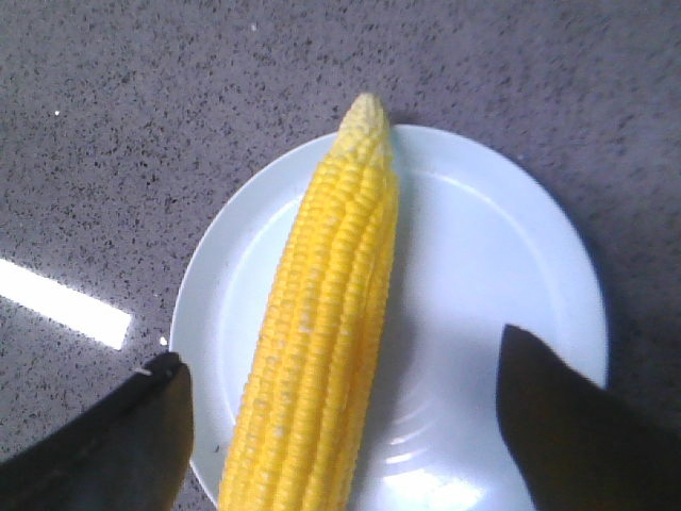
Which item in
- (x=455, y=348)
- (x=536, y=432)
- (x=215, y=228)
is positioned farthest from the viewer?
(x=215, y=228)

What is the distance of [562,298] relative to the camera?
0.643 ft

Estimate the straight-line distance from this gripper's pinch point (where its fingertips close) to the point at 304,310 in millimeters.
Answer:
75

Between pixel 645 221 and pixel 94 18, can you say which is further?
pixel 94 18

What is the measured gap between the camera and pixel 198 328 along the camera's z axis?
246 millimetres

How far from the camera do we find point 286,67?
28.2 cm

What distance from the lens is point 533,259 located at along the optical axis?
0.205m

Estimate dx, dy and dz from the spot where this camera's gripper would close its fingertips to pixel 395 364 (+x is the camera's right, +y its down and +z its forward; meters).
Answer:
(0.021, 0.019, 0.105)

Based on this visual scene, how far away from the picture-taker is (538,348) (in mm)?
109

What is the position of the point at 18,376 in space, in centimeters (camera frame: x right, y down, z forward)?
(-18.0, 7.5, 29.8)

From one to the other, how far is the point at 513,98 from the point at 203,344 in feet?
0.587

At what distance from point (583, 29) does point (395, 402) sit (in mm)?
179

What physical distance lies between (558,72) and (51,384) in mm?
299

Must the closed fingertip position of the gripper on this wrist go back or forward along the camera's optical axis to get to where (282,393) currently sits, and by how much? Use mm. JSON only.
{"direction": "forward", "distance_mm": 68}

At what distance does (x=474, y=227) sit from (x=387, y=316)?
0.053 meters

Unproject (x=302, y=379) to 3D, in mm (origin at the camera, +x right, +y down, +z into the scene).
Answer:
(-12, 48, 185)

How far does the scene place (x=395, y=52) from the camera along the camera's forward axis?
25.9 cm

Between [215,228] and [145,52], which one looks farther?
[145,52]

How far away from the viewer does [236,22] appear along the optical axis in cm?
30.2

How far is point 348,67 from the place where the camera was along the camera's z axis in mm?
268

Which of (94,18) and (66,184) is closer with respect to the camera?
(66,184)

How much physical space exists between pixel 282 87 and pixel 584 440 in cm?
23.8

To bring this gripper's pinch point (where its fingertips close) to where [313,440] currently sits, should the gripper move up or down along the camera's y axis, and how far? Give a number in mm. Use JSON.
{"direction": "down", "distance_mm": 36}

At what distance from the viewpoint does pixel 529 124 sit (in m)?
0.227

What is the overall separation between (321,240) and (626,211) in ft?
0.392

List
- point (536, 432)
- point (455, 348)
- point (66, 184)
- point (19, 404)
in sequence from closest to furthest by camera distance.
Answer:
point (536, 432), point (455, 348), point (19, 404), point (66, 184)

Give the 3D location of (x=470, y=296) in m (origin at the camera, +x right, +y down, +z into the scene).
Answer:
(0.055, 0.022, 0.216)
